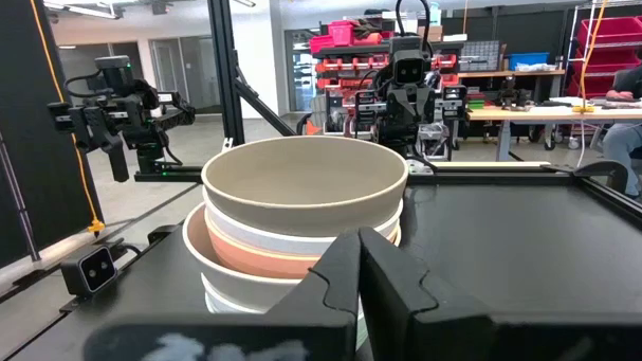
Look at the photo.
1. What is the Euclidean distance between the spot at (x=21, y=87) and the spot at (x=403, y=61)?
a: 1.2 m
b: 10.1 m
c: 5.0 m
d: 2.5 m
d: 2.5 m
2. What's the depth of the olive-tan bowl at (x=304, y=181) in this frame?
a: 0.2 m
b: 0.3 m
c: 0.7 m
b: 0.3 m
3. Kindly provide the distance between the spot at (x=369, y=47) and the olive-tan bowl at (x=304, y=181).
a: 2.1 m
b: 3.0 m
a: 2.1 m
4. Please report the distance between the lens and the spot at (x=369, y=47).
a: 16.7 m
b: 4.3 m
c: 8.5 m
d: 2.2 m
d: 2.2 m
